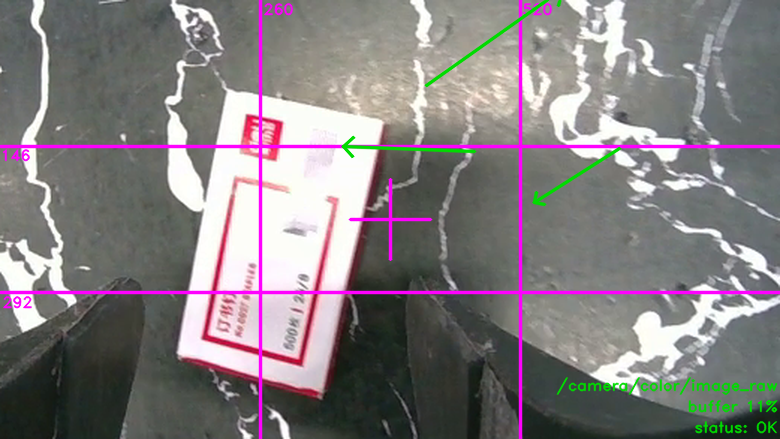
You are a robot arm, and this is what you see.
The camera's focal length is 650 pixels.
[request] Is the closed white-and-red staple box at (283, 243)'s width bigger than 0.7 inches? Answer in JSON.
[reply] {"estimate": true}
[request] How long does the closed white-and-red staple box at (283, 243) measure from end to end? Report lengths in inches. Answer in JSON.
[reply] {"estimate_in": 2.8}
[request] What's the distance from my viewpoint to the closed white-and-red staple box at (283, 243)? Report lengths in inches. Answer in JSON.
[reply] {"estimate_in": 6.3}
